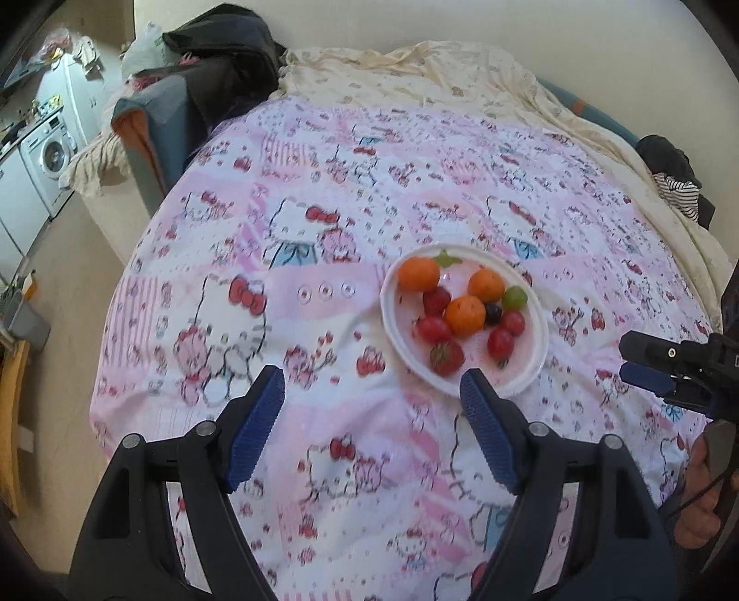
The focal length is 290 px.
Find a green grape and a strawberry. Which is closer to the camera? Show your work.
Green grape: at (514, 297), depth: about 30.3 cm
Strawberry: at (446, 356), depth: about 24.7 cm
Depths: 24.7 < 30.3
Closer to the camera: strawberry
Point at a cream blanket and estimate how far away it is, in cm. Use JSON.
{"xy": [439, 70], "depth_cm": 95.7}
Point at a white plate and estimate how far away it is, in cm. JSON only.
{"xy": [538, 340], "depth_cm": 28.3}
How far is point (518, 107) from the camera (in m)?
0.891
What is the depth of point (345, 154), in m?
0.470
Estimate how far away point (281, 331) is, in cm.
26.2
